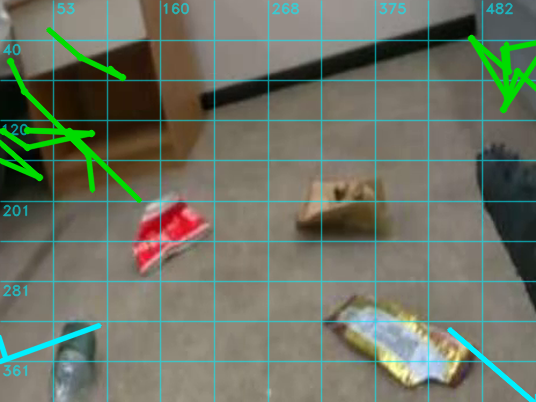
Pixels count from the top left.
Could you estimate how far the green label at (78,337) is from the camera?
about 868 mm
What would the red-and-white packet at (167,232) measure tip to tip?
about 143 mm
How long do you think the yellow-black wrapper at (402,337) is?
about 193 mm
